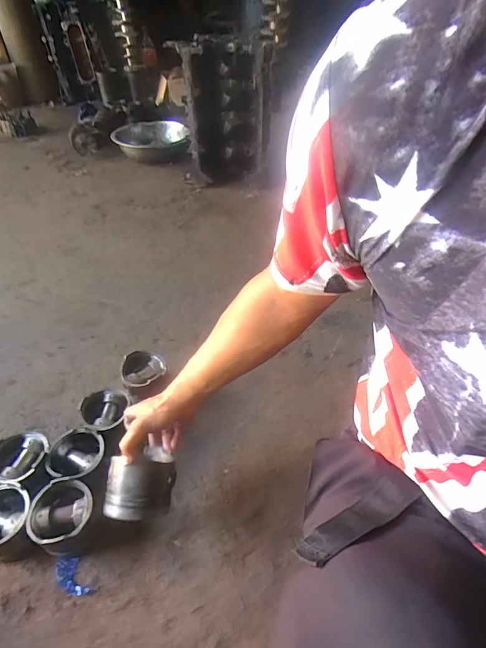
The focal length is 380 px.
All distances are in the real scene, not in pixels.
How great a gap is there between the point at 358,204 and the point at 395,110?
0.154ft

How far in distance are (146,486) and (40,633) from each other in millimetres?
261

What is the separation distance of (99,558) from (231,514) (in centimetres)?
22.2

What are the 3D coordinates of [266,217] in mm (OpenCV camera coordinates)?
(88, -398, 1415)

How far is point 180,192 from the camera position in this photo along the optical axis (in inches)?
61.19

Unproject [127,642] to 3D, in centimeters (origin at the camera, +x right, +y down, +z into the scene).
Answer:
(-16.3, 44.9, 53.3)

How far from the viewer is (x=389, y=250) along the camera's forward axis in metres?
0.206

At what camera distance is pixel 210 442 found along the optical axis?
0.748 metres

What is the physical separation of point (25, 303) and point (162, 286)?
380 mm

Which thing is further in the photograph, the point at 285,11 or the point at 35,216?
the point at 285,11

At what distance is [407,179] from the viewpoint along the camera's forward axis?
0.178 m

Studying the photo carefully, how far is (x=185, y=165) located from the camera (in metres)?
1.570

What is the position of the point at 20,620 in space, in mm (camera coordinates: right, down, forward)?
(-324, 433, 551)

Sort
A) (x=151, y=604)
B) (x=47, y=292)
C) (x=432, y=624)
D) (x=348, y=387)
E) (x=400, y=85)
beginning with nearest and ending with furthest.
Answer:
(x=400, y=85)
(x=432, y=624)
(x=151, y=604)
(x=348, y=387)
(x=47, y=292)

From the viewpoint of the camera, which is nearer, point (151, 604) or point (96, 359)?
point (151, 604)

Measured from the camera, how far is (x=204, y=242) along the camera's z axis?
1.290 meters

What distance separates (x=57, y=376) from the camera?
867 millimetres

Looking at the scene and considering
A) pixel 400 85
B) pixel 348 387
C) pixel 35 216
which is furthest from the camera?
pixel 35 216

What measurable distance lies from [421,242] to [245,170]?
4.872 feet

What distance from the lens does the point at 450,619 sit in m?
0.221

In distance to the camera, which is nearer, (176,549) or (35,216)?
(176,549)

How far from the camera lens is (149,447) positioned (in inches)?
24.65

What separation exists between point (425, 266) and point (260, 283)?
0.247m
